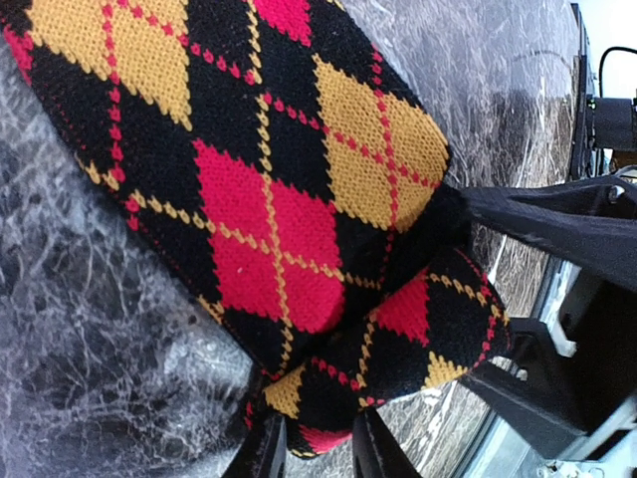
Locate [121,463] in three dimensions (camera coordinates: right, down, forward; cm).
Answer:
(-5.0, 6.0, 6.8)

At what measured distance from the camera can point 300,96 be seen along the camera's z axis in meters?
0.08

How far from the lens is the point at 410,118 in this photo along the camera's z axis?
0.271 ft

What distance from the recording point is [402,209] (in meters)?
0.09

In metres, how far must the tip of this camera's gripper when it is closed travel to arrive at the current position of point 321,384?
0.02

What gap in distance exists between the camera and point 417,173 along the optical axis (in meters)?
0.09

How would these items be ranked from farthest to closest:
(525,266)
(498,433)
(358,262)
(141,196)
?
(498,433)
(525,266)
(358,262)
(141,196)

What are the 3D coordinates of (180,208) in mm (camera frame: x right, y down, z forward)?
(-27, -7, 67)

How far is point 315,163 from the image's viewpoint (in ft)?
0.27

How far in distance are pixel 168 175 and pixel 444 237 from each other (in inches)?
3.01

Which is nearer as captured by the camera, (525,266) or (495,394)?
(495,394)

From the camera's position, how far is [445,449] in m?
0.20

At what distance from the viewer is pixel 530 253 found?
21.6 centimetres

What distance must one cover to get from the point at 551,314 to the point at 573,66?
0.920 feet

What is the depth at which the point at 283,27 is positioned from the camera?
0.07 m

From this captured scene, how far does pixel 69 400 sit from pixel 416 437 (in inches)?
6.56

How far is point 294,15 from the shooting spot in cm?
7.2

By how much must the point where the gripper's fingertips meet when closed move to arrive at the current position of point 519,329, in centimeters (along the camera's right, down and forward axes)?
(9.1, -1.4, 3.7)

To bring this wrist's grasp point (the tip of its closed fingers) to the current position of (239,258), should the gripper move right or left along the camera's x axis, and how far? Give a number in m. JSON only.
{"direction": "left", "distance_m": 0.018}

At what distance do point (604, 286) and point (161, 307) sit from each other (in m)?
0.15

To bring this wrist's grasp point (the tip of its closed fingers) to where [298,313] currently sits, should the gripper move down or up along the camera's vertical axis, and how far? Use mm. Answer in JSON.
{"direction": "up", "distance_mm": 36}

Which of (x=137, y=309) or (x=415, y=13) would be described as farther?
(x=415, y=13)

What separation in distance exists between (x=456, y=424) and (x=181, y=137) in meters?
0.23

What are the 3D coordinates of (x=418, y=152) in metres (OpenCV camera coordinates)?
(0.029, -0.023, 0.085)

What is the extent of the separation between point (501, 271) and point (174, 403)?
183 mm

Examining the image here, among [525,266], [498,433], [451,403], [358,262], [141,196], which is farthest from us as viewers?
[498,433]

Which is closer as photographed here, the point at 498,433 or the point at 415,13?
the point at 415,13
